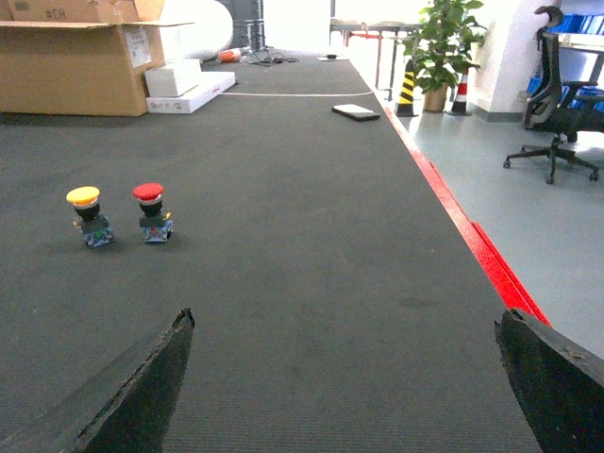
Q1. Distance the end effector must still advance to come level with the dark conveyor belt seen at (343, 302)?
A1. About 25.7 centimeters

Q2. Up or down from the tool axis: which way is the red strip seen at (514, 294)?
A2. Down

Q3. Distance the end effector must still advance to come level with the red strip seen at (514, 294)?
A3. About 27.7 centimeters

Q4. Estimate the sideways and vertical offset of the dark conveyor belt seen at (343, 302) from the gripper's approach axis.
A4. 2.6 centimeters to the right, then 21.1 centimeters down

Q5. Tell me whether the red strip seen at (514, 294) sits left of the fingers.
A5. No

